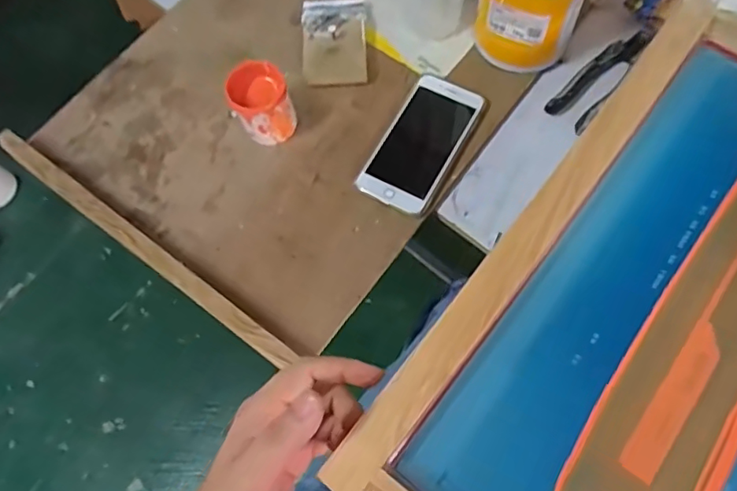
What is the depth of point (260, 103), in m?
0.540
